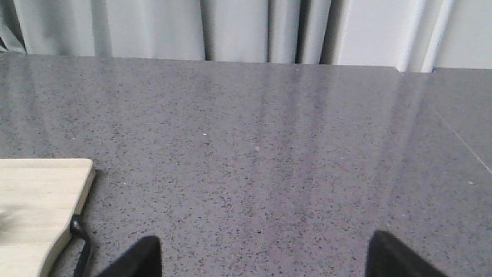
**If the hand keeps moving straight where it points, how far until the fingertips are level with the board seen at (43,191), in cm?**
24.9

**How far do I shift left or right to line up with the board, in cm? Count left as positive.**
+20.7

